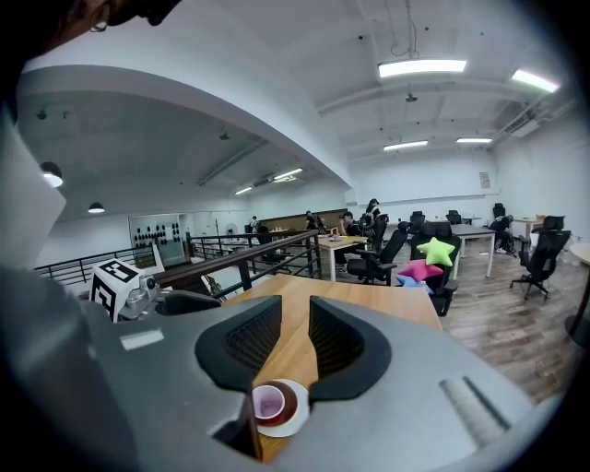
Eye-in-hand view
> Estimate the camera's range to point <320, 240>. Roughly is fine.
2.72 m
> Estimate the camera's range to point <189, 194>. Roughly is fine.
5.28 m
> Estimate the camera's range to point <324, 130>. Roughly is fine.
2.71 m
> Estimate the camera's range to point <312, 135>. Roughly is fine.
2.11 m
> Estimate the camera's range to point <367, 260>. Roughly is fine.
1.56 m
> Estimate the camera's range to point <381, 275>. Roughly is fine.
1.57 m
